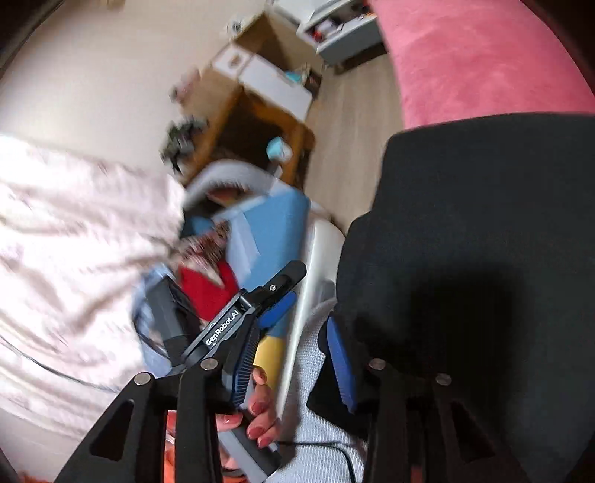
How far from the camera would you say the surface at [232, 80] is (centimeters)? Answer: Roughly 86.2 cm from the viewpoint.
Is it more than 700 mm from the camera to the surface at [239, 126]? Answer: yes
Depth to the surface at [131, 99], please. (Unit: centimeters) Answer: That's 93.5 cm.
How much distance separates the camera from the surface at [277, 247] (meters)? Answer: The camera is 0.605 m from the surface at [277, 247].
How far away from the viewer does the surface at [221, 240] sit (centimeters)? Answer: 81.2 cm, roughly.
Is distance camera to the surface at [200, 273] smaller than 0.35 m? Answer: no
